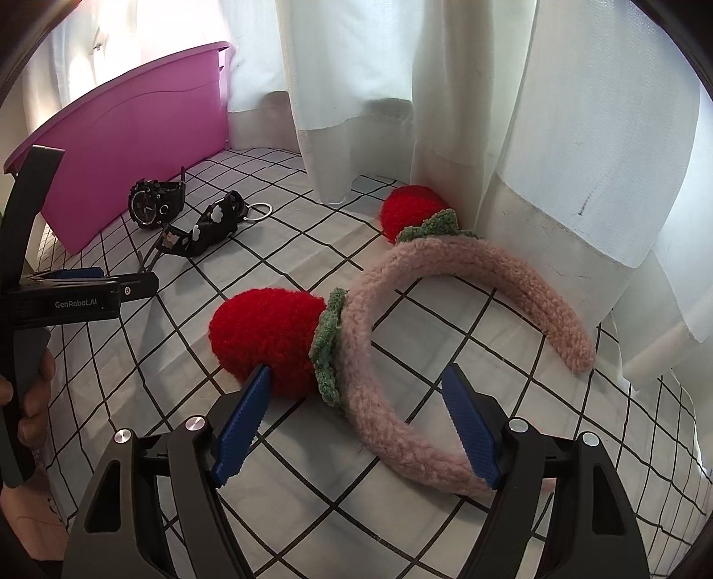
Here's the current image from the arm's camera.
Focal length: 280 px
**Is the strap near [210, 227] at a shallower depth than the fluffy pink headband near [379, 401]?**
no

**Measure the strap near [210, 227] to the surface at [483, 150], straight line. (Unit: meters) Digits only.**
0.205

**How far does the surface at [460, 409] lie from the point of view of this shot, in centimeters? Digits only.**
9.1

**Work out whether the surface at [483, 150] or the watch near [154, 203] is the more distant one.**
watch near [154, 203]

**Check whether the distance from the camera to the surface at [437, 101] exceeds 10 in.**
no

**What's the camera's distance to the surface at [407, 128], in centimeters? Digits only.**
22.0

